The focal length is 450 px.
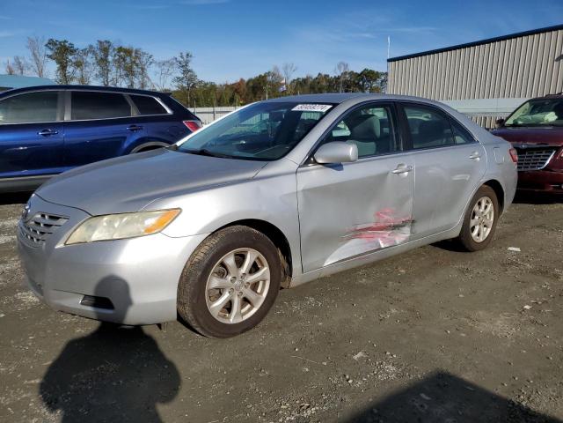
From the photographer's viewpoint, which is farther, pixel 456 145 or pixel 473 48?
pixel 473 48

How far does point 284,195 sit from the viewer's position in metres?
2.99

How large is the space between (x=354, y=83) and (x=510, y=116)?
2121 inches

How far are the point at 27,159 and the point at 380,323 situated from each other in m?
5.20

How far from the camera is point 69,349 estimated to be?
2814 millimetres

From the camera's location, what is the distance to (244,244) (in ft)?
9.21

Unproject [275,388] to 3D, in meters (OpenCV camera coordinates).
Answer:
(-0.03, 0.95, 2.44)

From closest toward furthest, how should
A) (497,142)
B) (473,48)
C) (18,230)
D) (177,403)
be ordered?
(177,403)
(18,230)
(497,142)
(473,48)

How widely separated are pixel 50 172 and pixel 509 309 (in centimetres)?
574

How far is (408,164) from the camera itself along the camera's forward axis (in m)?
3.75

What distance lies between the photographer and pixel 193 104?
130 feet

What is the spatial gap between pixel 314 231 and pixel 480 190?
2216mm

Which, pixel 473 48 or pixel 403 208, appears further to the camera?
pixel 473 48

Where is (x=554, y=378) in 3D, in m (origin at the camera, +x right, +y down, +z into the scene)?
(1.53, 0.93, 2.53)

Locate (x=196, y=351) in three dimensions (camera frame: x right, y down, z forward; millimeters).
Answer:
(-525, 863, 2793)

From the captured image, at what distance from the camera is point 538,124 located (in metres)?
7.69

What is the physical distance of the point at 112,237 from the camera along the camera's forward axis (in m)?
2.50

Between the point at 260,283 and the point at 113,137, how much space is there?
438cm

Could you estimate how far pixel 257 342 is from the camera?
2.91 m

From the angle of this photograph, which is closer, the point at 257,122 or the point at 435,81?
the point at 257,122

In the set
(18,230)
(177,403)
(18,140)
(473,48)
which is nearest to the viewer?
(177,403)

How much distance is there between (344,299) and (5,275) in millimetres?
2989

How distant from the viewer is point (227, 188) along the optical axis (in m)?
2.77
